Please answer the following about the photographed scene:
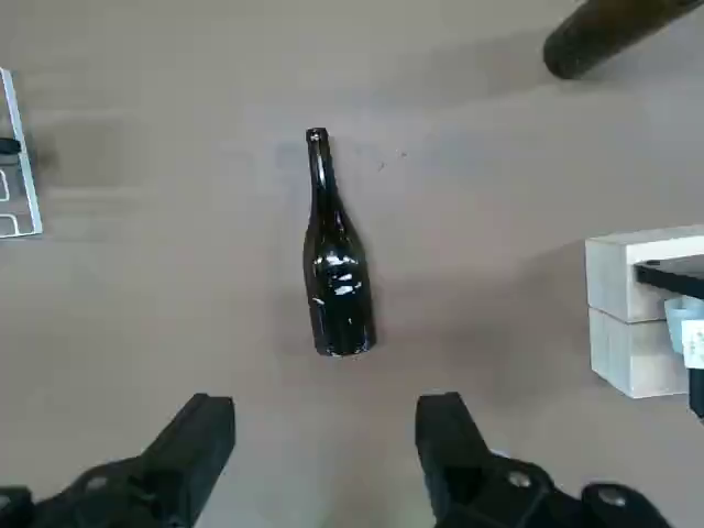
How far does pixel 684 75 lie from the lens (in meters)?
0.57

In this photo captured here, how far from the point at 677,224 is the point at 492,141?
0.29 m

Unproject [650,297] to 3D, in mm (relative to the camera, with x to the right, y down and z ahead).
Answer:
(359, 35, 512)

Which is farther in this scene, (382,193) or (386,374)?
(386,374)

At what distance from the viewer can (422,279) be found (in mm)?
616

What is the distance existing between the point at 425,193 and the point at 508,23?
0.25m

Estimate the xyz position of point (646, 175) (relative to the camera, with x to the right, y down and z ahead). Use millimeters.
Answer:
(405, -130, 587)

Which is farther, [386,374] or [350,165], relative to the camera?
[386,374]

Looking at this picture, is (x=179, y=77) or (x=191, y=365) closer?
(x=179, y=77)

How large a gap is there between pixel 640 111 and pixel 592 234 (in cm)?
17.6

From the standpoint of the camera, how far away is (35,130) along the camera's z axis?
594 mm

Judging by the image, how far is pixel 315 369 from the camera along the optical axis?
2.097 ft

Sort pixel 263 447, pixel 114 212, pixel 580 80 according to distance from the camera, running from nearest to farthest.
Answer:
1. pixel 580 80
2. pixel 114 212
3. pixel 263 447

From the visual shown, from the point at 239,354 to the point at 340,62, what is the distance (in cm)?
44.2

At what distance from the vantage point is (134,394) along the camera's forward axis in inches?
25.67

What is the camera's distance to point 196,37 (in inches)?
22.49

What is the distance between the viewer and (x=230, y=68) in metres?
0.58

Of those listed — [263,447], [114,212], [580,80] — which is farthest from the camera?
[263,447]

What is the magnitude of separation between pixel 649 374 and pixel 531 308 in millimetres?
162

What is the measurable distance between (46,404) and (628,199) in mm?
922

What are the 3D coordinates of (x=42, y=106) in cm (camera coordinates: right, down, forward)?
(-43.7, -22.7, 58.9)

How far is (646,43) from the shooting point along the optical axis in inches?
22.13

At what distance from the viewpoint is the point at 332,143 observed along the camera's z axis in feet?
1.93
